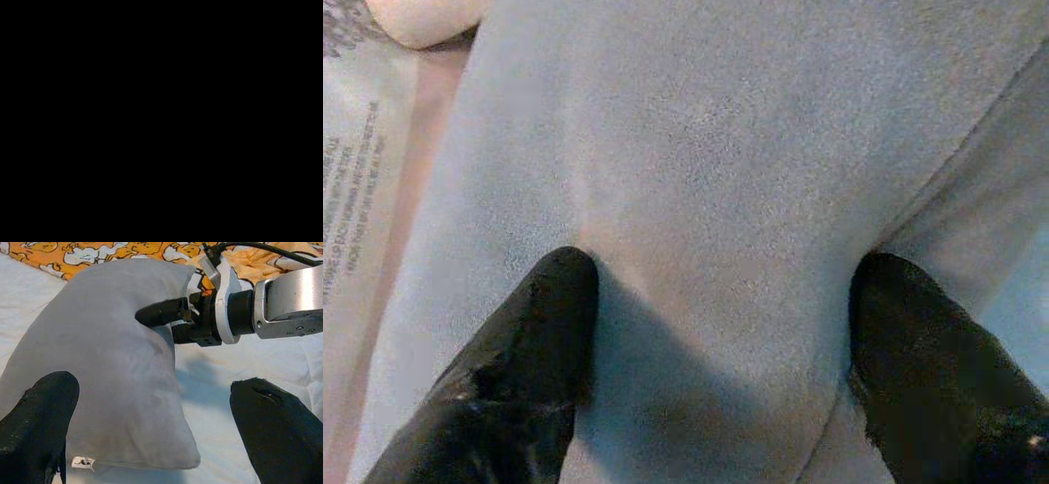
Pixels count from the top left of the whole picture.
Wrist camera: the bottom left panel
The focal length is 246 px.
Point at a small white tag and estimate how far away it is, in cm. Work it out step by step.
Location: (82, 462)
Edge pixels: (72, 461), (93, 464)
Size in pixels = √((93 - 72)² + (464 - 461)²) = 21 px
Physical size ≈ 2.4 cm
Depth = focal length × physical size / size in pixels = 246 × 2.4 / 21 = 28.1 cm
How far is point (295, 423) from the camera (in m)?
0.07
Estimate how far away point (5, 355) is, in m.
0.47
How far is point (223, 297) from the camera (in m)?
0.26
